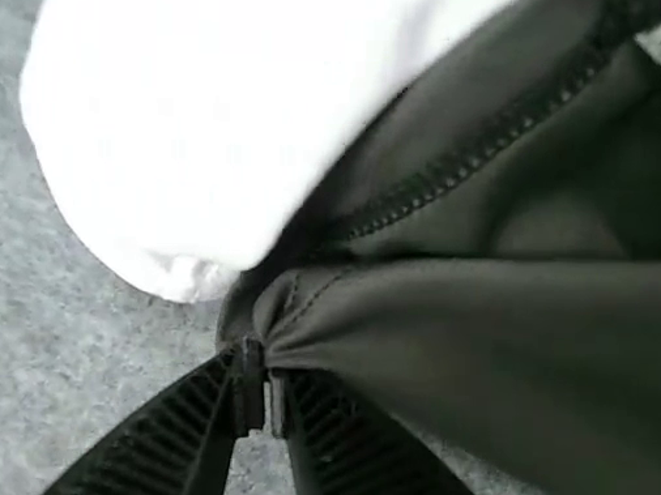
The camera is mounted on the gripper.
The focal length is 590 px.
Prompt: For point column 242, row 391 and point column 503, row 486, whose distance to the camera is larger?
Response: point column 503, row 486

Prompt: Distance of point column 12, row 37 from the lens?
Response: around 14.3 centimetres

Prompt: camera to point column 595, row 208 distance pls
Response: around 13.4 centimetres

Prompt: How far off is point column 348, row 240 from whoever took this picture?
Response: around 13.9 centimetres

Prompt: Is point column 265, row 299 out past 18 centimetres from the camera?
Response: no

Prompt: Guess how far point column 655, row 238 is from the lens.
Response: around 13.5 centimetres

